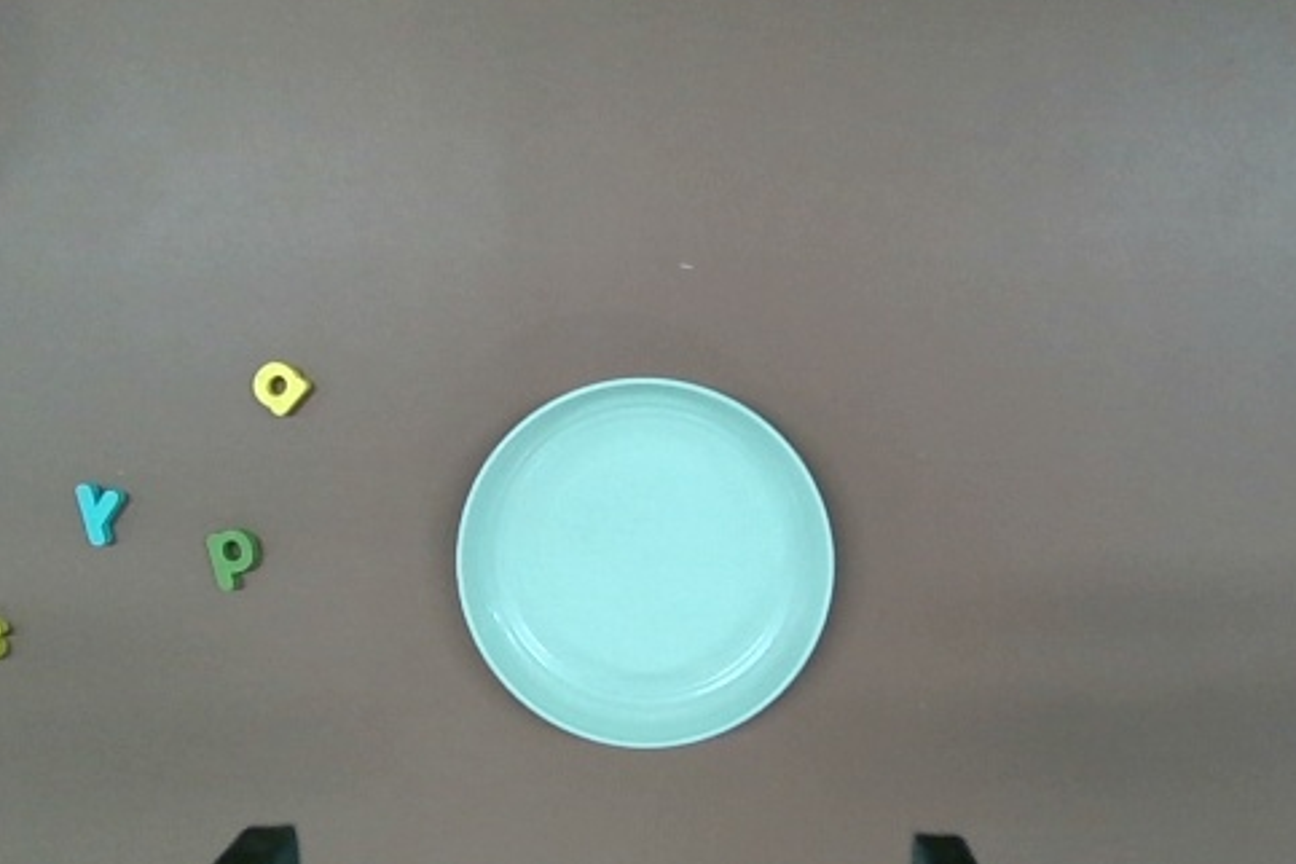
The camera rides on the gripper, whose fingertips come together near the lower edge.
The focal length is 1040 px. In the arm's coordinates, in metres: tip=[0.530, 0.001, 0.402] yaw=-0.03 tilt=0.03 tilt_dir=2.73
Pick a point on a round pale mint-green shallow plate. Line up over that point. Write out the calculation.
Round pale mint-green shallow plate: at (642, 548)
Where the gripper would land: (678, 512)
Error right in the image ≈ -0.019 m
Error up in the image ≈ -0.021 m
Image right, in the arm's axes = (cos(yaw), sin(yaw)) = (cos(-0.03), sin(-0.03)) = (1.000, -0.030)
Image up, in the arm's axes = (-sin(yaw), cos(yaw)) = (0.030, 1.000)
Move = error right · image right + error up · image up = -0.019 · (1.000, -0.030) + (-0.021) · (0.030, 1.000) = (-0.020, -0.020) m
Goal = tip + move = (0.530, 0.001) + (-0.020, -0.020) = (0.510, -0.019) m
Distance to move = √((-0.020)² + (-0.020)²) = 0.028 m
Already lined up (within 0.02 m)? 0.028 ≥ 0.02, so no
